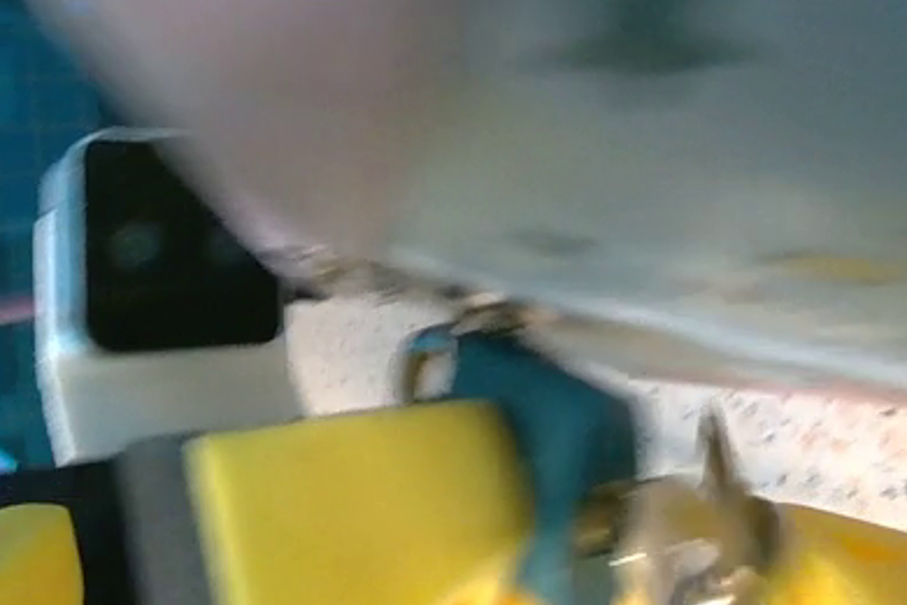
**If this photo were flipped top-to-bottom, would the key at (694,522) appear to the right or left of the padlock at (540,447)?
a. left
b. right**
b

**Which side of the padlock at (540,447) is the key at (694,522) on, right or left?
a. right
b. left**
a

